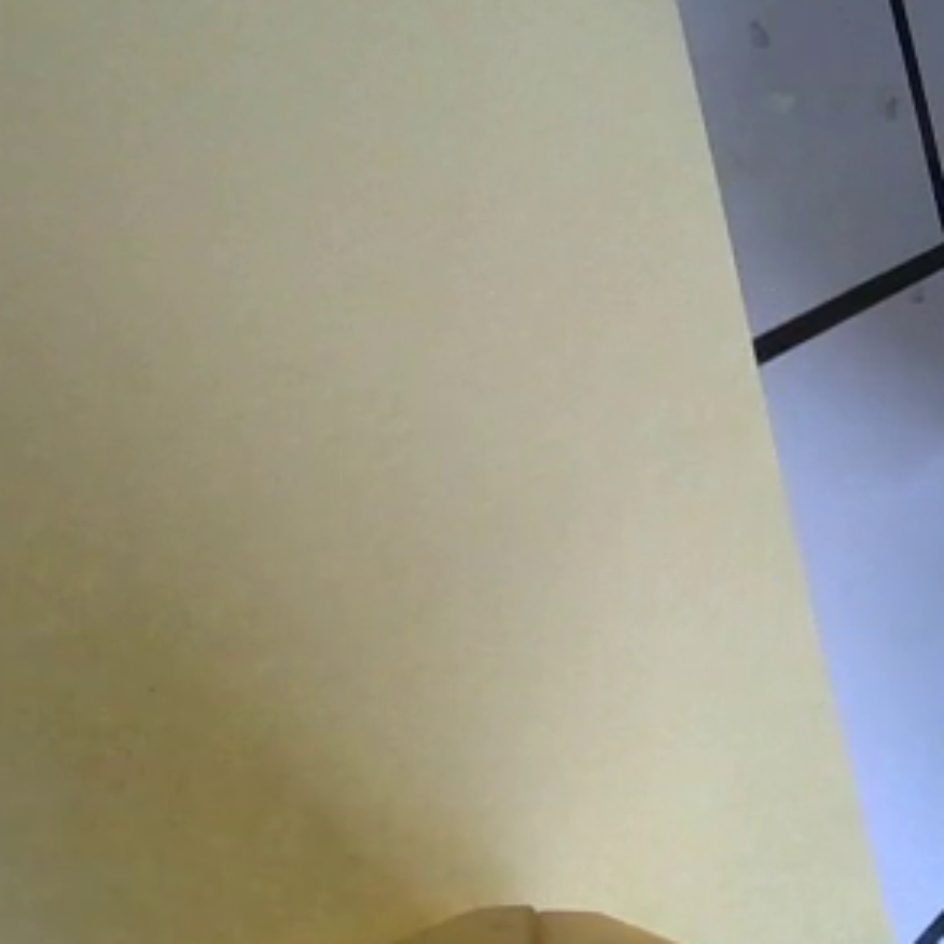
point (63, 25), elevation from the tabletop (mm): 0
